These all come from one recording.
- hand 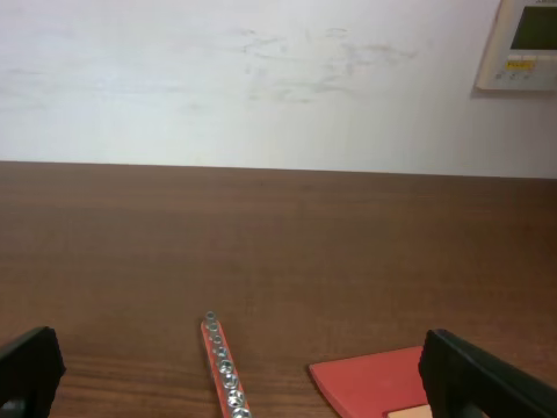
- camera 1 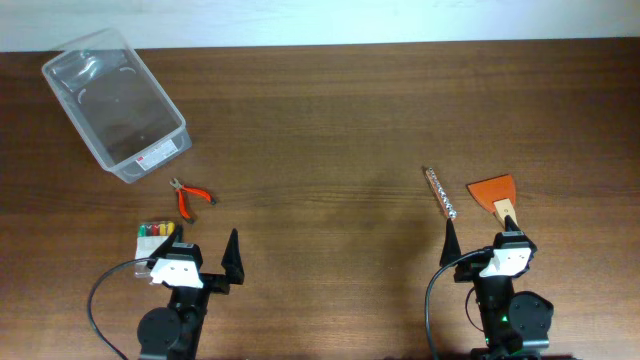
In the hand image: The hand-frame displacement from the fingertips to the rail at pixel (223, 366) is 1 centimeter left, 15 centimeters down and 13 centimeters forward.
